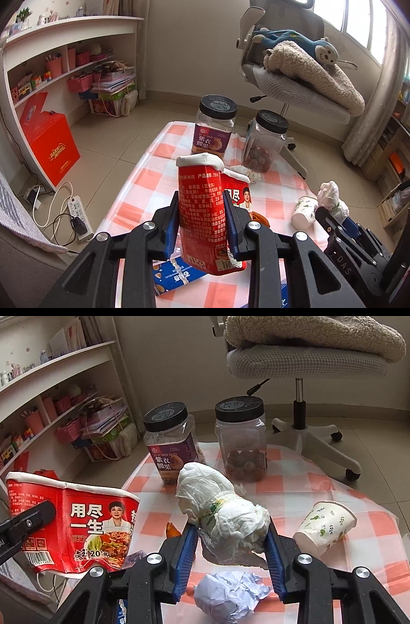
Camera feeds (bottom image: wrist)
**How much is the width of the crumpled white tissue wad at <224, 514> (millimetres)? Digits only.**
48

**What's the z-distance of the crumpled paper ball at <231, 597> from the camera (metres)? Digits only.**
0.184

